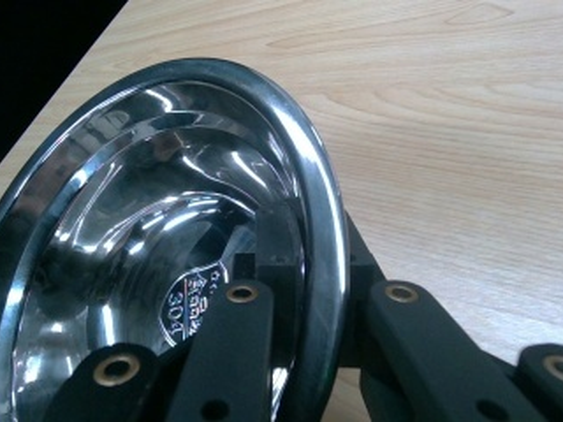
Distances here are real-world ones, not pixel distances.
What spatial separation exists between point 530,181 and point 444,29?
10.8cm

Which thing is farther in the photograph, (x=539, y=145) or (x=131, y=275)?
(x=131, y=275)

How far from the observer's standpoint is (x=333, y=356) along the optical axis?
0.236ft

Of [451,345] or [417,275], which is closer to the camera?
[451,345]

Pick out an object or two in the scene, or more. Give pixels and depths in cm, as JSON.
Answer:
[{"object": "bowl", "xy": [157, 245], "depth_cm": 17.8}]

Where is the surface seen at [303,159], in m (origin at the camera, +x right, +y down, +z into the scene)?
(0.005, -0.012, 0.089)

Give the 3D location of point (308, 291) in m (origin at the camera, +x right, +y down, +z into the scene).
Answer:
(0.005, 0.016, 0.077)

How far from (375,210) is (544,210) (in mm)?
61

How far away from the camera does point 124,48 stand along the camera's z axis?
1.407 ft

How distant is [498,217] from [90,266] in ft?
0.574

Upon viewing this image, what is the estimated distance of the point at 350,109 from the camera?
209 millimetres

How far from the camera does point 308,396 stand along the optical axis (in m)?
0.070

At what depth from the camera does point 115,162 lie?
17.6cm

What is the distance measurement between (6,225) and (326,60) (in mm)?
198

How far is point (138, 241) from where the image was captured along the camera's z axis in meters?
0.180

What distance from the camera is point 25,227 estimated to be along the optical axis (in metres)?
0.167

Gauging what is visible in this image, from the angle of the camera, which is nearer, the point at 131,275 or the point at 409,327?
the point at 409,327

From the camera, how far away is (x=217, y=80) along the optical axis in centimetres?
12.3
